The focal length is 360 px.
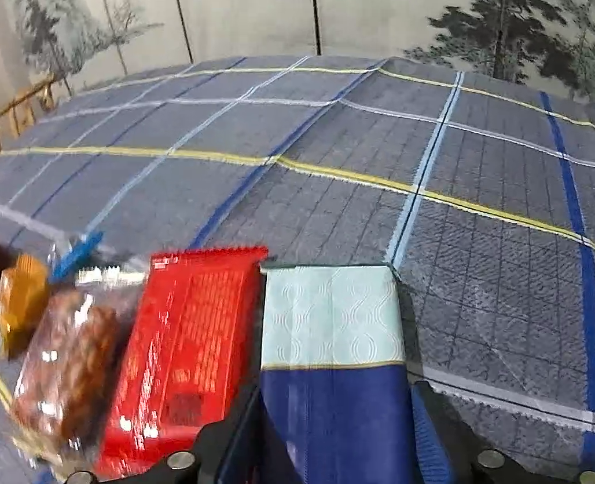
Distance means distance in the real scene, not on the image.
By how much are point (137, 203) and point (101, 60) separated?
1.656m

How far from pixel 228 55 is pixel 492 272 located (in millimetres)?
1196

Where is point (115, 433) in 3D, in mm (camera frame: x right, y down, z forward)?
(-72, 68, 108)

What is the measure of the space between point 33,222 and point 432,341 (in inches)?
12.93

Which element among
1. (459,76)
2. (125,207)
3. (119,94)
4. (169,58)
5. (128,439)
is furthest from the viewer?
(169,58)

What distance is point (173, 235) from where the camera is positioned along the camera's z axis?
20.3cm

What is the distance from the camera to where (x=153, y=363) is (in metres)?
0.128

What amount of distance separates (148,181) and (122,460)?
8.14 inches

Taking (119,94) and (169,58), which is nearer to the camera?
(119,94)

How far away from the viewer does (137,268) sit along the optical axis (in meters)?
0.188

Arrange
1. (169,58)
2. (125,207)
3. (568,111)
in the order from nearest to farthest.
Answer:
(125,207)
(568,111)
(169,58)

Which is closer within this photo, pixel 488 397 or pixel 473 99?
pixel 488 397

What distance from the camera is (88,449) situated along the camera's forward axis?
114mm

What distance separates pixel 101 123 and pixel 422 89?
39.7cm

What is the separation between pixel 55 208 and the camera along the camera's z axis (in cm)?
26.6

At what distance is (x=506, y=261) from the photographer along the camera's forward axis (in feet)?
0.509

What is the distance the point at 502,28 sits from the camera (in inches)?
25.56

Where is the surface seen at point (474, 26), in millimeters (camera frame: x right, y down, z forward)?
(408, -555, 684)

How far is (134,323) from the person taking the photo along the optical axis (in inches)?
6.09

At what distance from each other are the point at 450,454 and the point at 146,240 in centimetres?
19.4

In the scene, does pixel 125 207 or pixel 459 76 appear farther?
pixel 459 76

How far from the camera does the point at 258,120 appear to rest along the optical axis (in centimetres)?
30.3

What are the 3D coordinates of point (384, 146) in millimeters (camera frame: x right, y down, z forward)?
(60, -69, 243)
